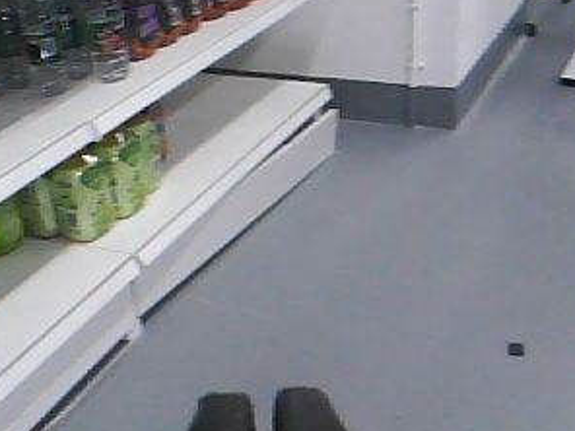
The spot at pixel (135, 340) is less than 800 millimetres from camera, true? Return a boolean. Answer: False
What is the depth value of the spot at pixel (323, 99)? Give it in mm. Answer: Its depth is about 2360 millimetres.
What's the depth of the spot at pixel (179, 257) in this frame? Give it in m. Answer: It's roughly 1.863 metres from the lens.
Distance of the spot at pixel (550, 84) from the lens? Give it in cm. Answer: The depth is 276.6 centimetres.
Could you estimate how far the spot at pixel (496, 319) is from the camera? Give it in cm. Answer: The depth is 175.8 centimetres.
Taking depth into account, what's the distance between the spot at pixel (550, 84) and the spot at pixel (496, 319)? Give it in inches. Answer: Estimated: 47.6 inches.
